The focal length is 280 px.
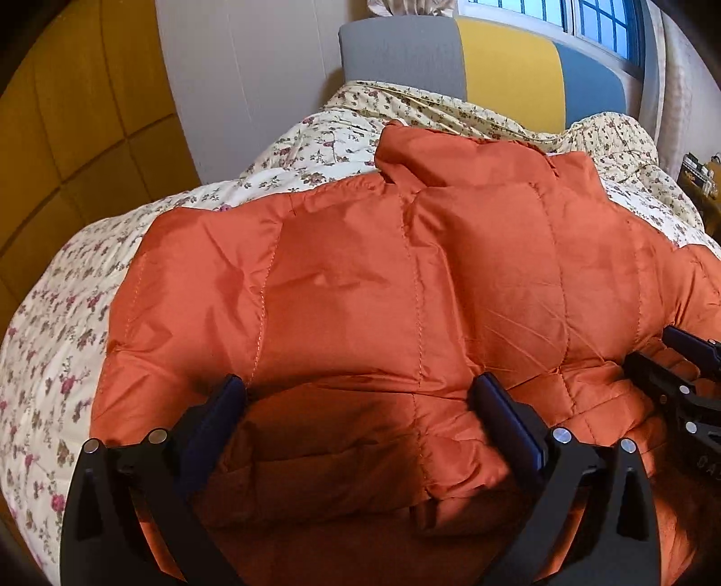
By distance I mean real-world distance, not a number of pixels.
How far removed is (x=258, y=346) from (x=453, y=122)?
852mm

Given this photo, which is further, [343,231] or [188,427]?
[343,231]

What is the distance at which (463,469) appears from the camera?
0.237 ft

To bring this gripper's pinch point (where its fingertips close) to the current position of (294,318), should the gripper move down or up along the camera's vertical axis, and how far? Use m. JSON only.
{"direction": "up", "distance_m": 0.028}

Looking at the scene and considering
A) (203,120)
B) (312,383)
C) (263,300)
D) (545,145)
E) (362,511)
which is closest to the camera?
(362,511)

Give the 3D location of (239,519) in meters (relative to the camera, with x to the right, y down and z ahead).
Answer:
(-0.037, 0.067, 0.059)

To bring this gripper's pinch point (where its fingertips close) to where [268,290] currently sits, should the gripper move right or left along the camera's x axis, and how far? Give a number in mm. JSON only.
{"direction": "left", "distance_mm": 44}

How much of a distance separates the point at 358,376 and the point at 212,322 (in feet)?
0.224

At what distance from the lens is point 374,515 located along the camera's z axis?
6.5 cm

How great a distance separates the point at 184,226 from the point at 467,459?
16.8cm

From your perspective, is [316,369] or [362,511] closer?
[362,511]

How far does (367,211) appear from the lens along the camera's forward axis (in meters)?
0.135

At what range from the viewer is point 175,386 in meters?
0.093

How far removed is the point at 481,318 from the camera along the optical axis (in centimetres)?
10.7

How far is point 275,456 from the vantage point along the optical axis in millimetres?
80

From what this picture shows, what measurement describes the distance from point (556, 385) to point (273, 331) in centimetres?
12.1

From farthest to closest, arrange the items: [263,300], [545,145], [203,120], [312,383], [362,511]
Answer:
[203,120] > [545,145] > [263,300] > [312,383] > [362,511]

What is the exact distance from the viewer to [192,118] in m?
1.052

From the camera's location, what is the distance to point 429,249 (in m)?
0.124

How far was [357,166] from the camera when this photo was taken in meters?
0.301

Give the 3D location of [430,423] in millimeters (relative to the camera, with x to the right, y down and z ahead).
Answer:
(24, 42, 87)

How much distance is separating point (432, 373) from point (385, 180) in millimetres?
153

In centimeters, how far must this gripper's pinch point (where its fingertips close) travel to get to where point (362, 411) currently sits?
4.3

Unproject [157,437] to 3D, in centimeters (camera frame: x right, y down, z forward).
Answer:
(-6.0, 4.1, 5.8)

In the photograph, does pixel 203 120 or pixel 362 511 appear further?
pixel 203 120

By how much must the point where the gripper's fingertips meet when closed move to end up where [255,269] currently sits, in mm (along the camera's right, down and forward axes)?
(-55, -51, 6)

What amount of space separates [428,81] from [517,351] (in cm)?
89.6
